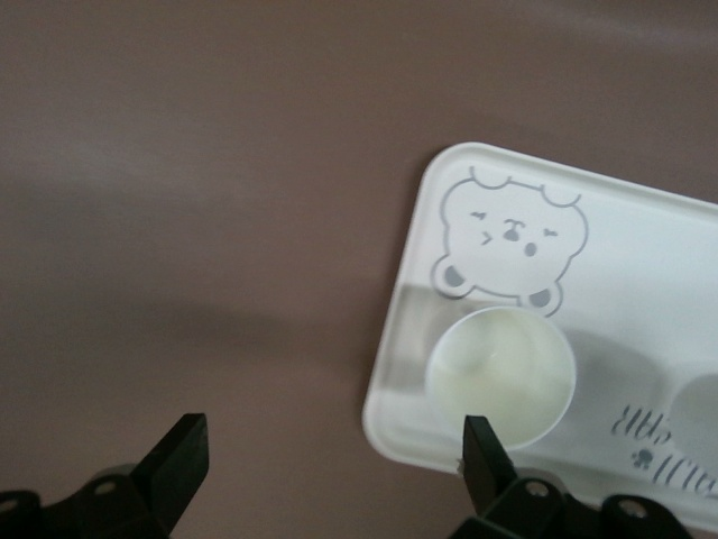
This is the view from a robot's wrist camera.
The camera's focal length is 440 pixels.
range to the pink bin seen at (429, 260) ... No pink bin in view
camera depth of the free cup seen at (503, 376) ... 30.4 centimeters
